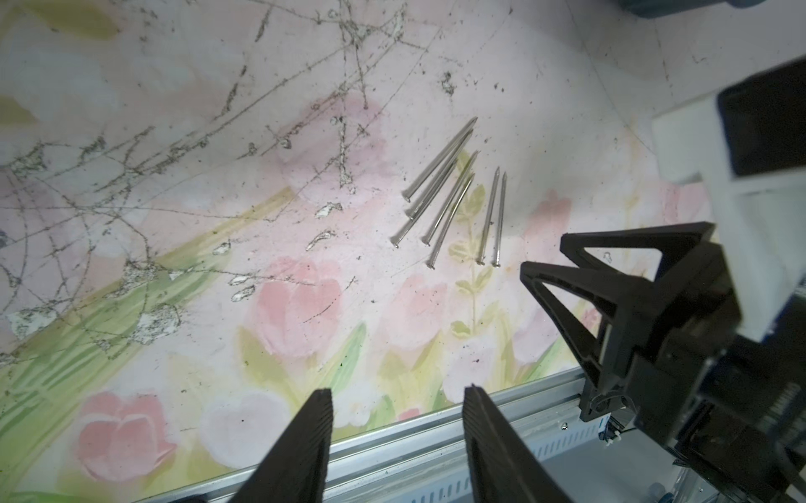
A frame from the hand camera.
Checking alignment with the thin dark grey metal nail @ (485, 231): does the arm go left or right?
right
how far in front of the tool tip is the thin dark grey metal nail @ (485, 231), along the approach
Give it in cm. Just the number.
15.2
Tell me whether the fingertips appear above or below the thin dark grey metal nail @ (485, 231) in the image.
below
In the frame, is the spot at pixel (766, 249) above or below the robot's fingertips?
above
